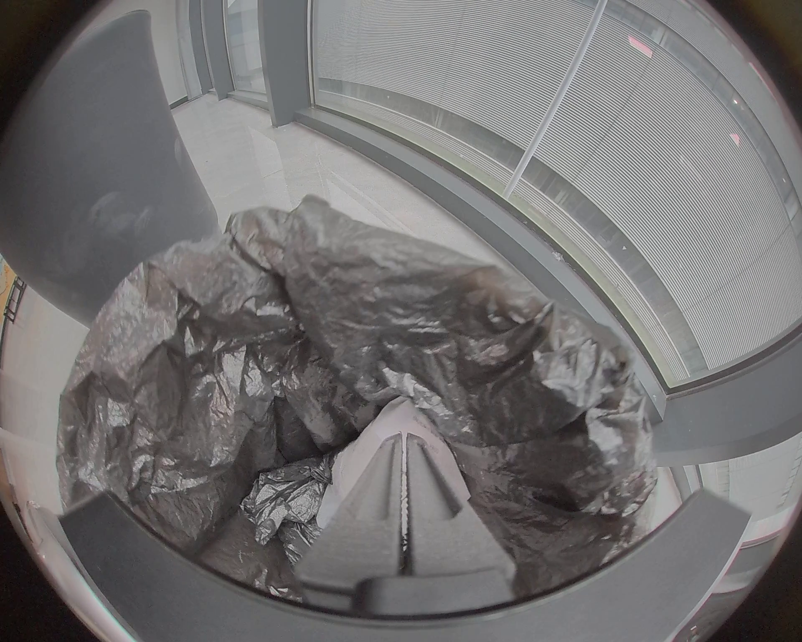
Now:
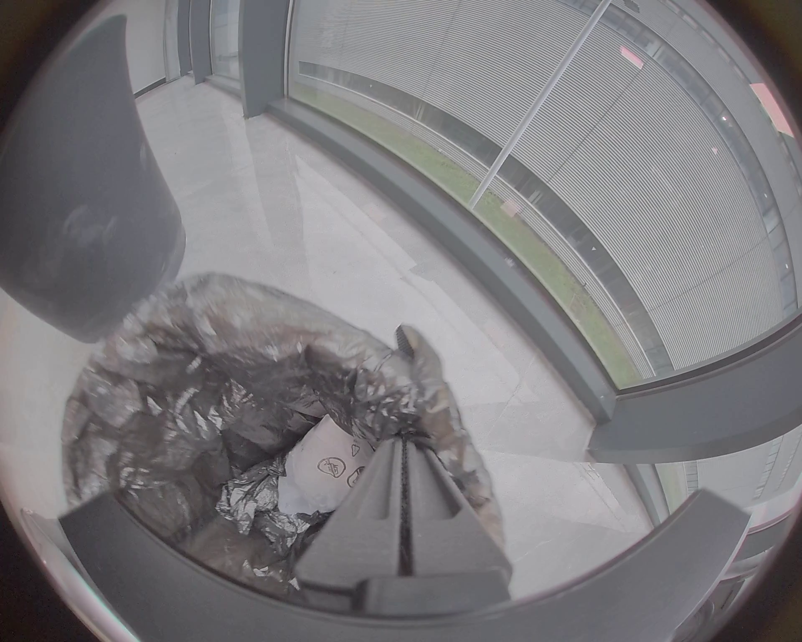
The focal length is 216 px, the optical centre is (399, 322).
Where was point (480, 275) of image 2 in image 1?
[528, 271]
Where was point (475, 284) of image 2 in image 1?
[523, 280]
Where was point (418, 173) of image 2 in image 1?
[454, 170]
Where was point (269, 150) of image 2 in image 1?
[299, 156]
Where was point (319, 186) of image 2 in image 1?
[354, 186]
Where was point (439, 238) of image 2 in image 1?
[482, 234]
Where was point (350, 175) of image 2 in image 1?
[384, 176]
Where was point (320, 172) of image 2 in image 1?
[353, 174]
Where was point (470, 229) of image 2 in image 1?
[513, 224]
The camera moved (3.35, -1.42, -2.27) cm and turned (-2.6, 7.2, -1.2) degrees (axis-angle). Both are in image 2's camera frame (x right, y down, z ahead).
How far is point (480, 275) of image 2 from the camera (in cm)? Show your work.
Same point in image 1: (528, 271)
Lens distortion: too large to triangulate
Depth ≈ 39.1 cm
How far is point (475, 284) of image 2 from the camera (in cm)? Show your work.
Same point in image 1: (523, 280)
Lens distortion: too large to triangulate
Depth ≈ 39.6 cm
